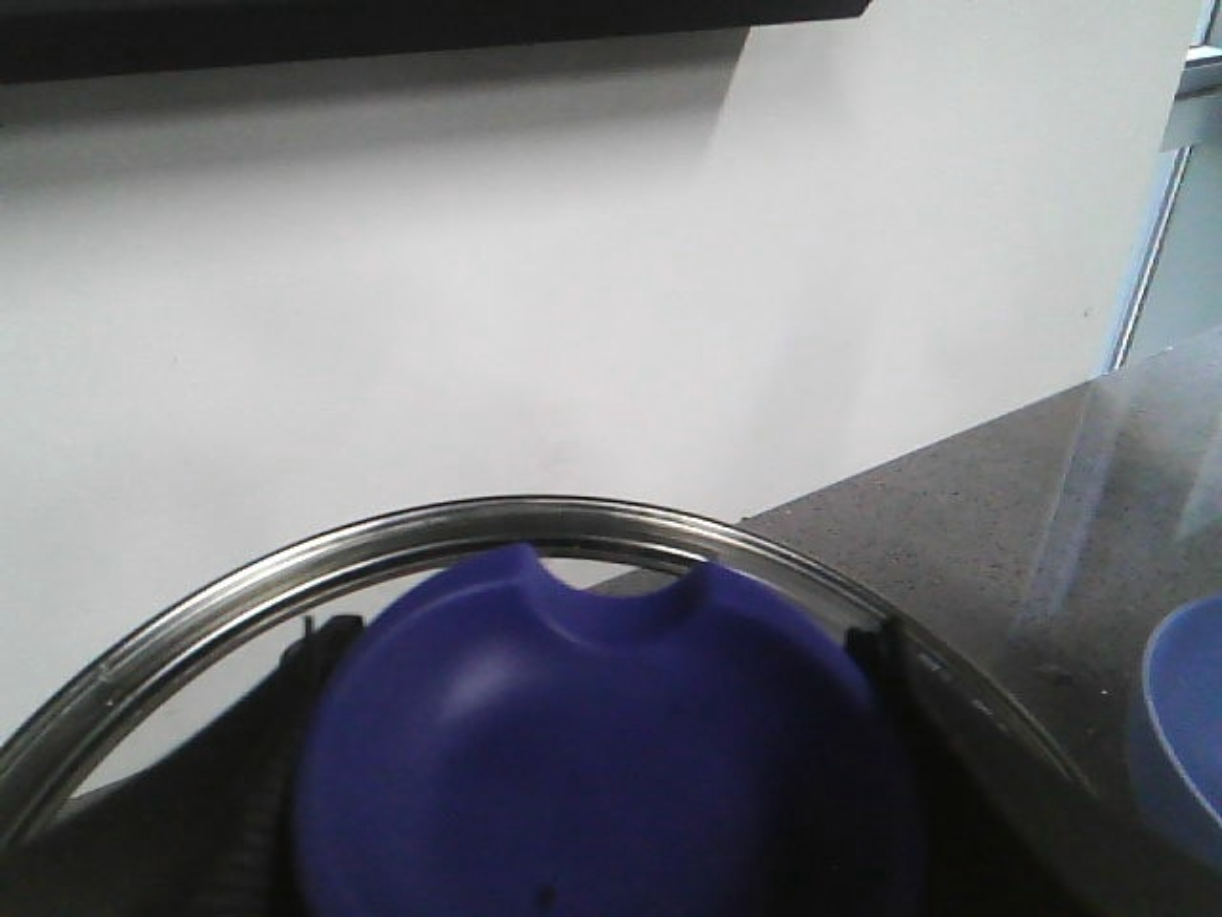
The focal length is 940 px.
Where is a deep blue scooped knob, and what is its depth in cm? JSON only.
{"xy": [531, 746], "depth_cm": 9.5}
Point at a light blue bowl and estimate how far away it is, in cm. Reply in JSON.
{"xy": [1177, 711], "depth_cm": 39.7}
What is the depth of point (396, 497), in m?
0.44
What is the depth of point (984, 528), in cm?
59.6
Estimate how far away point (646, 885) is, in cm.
8.9
